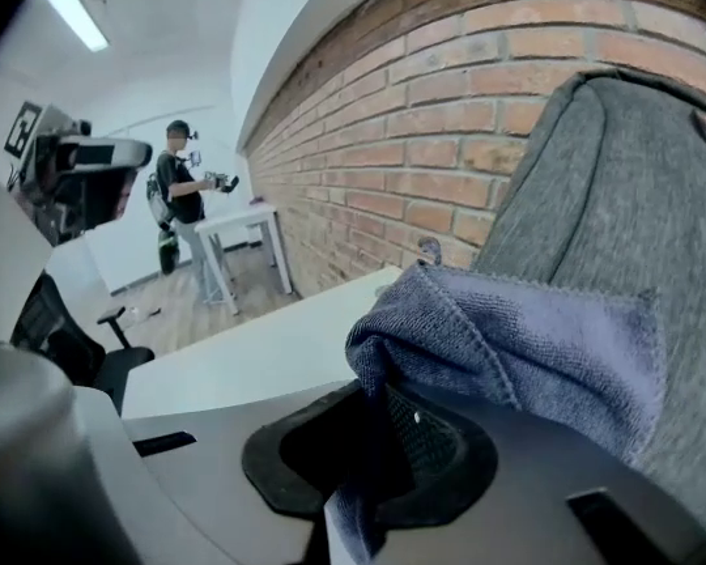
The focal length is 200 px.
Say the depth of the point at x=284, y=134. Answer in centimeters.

88.1

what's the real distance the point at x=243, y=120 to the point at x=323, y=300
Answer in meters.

1.585

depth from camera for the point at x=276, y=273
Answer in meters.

2.185

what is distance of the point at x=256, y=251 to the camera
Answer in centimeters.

279.5

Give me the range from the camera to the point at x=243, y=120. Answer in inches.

43.9

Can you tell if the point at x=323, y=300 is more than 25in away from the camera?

no

